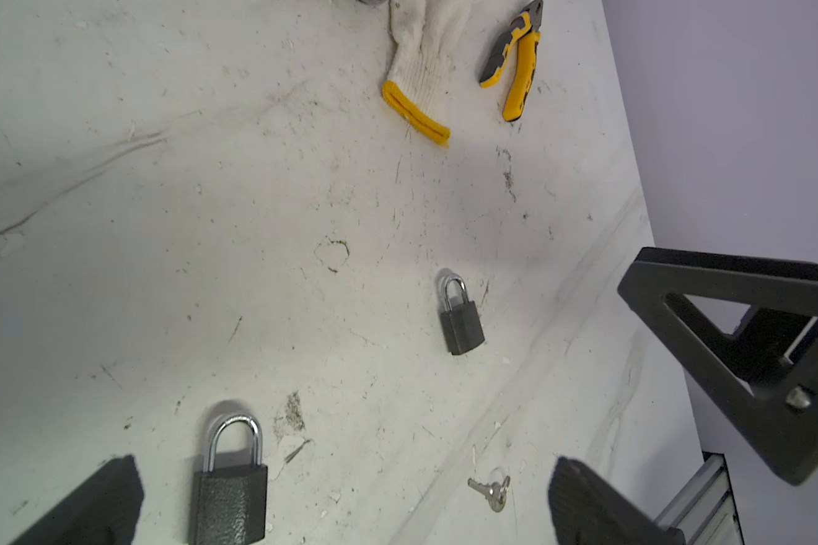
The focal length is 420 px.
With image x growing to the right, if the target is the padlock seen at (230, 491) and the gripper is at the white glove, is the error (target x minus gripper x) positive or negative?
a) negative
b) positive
a) negative
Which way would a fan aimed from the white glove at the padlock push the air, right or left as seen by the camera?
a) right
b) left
b) left
